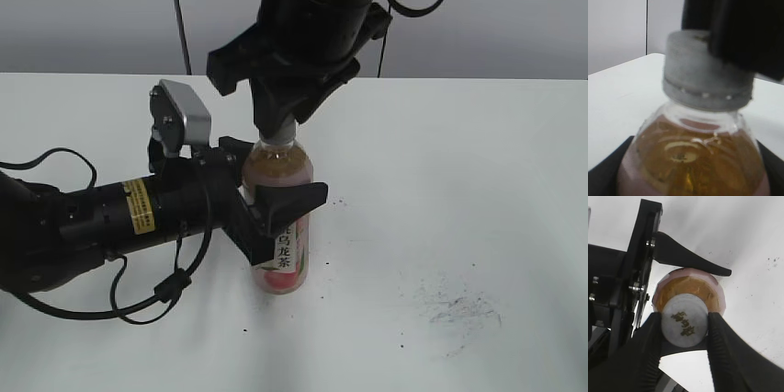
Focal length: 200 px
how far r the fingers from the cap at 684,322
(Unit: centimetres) 2.0cm
